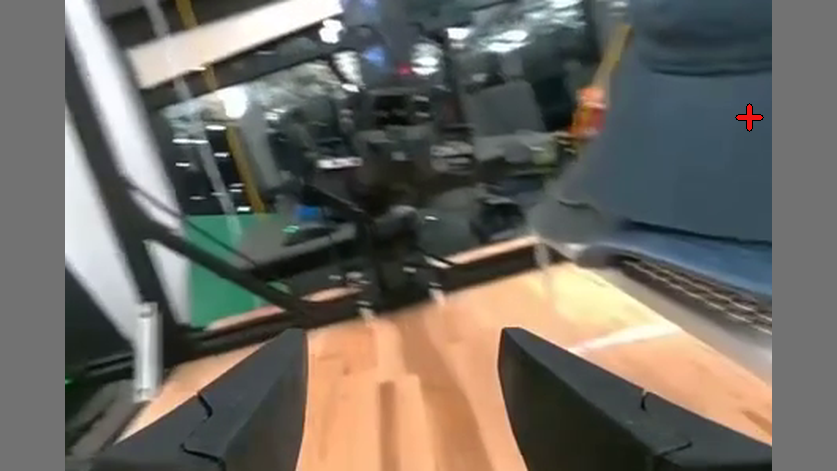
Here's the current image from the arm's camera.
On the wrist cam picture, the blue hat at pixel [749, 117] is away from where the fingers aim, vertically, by 0.036 meters up.
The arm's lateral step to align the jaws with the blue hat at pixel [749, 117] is 0.158 meters right.
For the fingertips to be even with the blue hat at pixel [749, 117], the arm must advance 0.134 meters.
